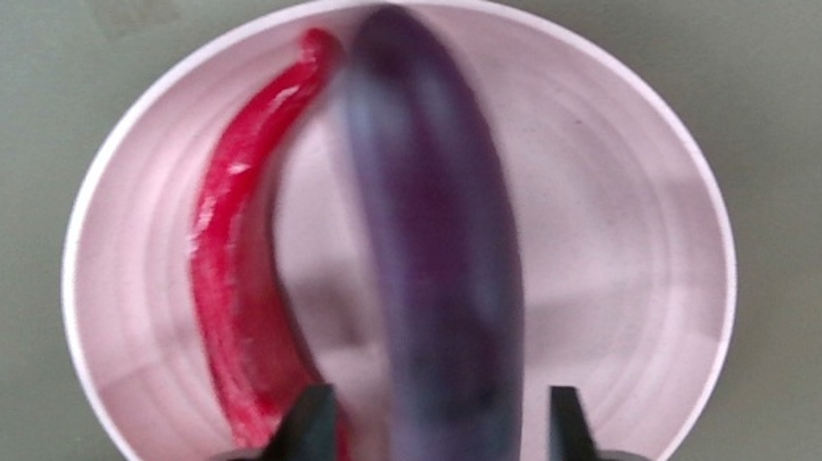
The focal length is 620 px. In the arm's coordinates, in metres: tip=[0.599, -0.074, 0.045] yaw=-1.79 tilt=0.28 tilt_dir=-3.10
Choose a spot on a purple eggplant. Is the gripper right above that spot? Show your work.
Purple eggplant: pixel (436, 207)
Where the gripper would land: (439, 406)
Gap right in the picture ≈ 0.001 m
Gap up in the picture ≈ 0.056 m
Picture right, in the arm's axes = (cos(yaw), sin(yaw)) = (cos(-1.79), sin(-1.79)) = (-0.217, -0.976)
Picture up, in the arm's axes = (-sin(yaw), cos(yaw)) = (0.976, -0.217)
Move = gap right × picture right + gap up × picture up = 0.001 × (-0.217, -0.976) + 0.056 × (0.976, -0.217) = (0.054, -0.013) m
Target = tip + move = (0.599, -0.074) + (0.054, -0.013) = (0.653, -0.087) m
Distance to move = √(0.054² + (-0.013)²) = 0.056 m
Lined up (within 0.02 m)? 0.056 ≥ 0.02, so no
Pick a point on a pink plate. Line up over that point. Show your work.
Pink plate: pixel (627, 251)
Where the gripper would land: (439, 406)
Gap right in the picture ≈ 0.063 m
Gap up in the picture ≈ 0.022 m
Picture right, in the arm's axes = (cos(yaw), sin(yaw)) = (cos(-1.79), sin(-1.79)) = (-0.217, -0.976)
Picture up, in the arm's axes = (-sin(yaw), cos(yaw)) = (0.976, -0.217)
Move = gap right × picture right + gap up × picture up = 0.063 × (-0.217, -0.976) + 0.022 × (0.976, -0.217) = (0.008, -0.066) m
Target = tip + move = (0.599, -0.074) + (0.008, -0.066) = (0.607, -0.140) m
Distance to move = √(0.008² + (-0.066)²) = 0.066 m
Already lined up (within 0.02 m)? 0.066 ≥ 0.02, so no
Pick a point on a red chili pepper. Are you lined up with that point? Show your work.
Red chili pepper: pixel (263, 366)
Where the gripper would land: (439, 406)
Gap right in the picture ≈ -0.053 m
Gap up in the picture ≈ 0.002 m
Picture right, in the arm's axes = (cos(yaw), sin(yaw)) = (cos(-1.79), sin(-1.79)) = (-0.217, -0.976)
Picture up, in the arm's axes = (-sin(yaw), cos(yaw)) = (0.976, -0.217)
Move = gap right × picture right + gap up × picture up = -0.053 × (-0.217, -0.976) + 0.002 × (0.976, -0.217) = (0.013, 0.051) m
Target = tip + move = (0.599, -0.074) + (0.013, 0.051) = (0.612, -0.023) m
Distance to move = √(0.013² + 0.051²) = 0.053 m
Lined up (within 0.02 m)? 0.053 ≥ 0.02, so no
